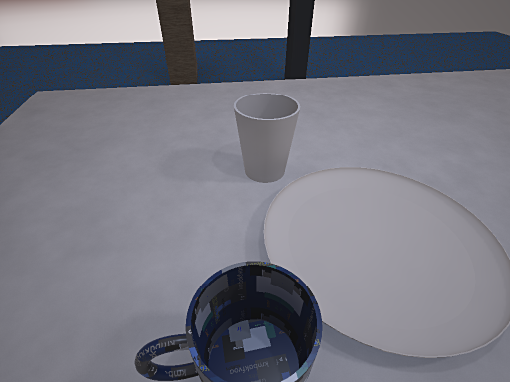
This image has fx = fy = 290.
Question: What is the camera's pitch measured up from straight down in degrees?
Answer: 50 deg

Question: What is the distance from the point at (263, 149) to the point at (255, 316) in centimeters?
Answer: 21.0 cm

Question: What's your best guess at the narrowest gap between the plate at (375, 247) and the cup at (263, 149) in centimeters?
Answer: 3.1 cm

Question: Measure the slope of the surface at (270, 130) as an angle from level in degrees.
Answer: 83 deg

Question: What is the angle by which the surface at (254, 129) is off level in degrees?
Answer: 83 deg

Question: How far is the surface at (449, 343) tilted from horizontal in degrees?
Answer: 23 deg

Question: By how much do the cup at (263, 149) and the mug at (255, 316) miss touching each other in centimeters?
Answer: 19.3 cm

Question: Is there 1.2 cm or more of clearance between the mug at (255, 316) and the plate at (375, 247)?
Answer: Yes

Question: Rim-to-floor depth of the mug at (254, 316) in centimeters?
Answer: 8.0 cm

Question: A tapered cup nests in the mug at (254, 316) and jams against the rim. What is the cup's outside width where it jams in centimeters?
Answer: 8.2 cm

